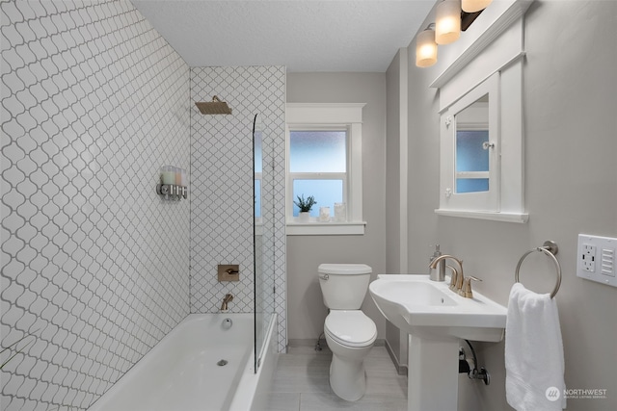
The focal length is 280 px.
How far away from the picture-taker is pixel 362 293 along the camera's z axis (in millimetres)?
2270

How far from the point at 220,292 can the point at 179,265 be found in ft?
1.40

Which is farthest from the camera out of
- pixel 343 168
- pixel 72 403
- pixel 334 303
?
pixel 343 168

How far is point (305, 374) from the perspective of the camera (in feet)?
7.04

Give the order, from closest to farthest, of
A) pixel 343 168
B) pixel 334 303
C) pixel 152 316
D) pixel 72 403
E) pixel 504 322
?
pixel 504 322 < pixel 72 403 < pixel 152 316 < pixel 334 303 < pixel 343 168

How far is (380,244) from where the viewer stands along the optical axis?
259cm

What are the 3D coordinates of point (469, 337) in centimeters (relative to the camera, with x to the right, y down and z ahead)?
(65, 53, 111)

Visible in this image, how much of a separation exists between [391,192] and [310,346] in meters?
1.58

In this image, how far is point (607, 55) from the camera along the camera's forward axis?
727mm

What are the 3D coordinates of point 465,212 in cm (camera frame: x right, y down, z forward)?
(76, 3, 134)

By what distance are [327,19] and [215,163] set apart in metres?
1.41

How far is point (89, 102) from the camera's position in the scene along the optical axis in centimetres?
134

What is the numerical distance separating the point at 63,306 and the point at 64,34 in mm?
1183

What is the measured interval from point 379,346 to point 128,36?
3019 mm

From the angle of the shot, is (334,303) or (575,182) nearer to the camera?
(575,182)

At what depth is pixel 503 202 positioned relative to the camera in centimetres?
112

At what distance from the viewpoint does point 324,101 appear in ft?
8.48

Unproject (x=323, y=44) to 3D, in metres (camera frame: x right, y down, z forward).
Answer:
(0.11, -1.23, 2.12)

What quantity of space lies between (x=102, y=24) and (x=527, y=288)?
2.27 meters

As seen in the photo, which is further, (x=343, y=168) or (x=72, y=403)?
(x=343, y=168)

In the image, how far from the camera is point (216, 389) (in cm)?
192

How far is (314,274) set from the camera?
8.48 feet
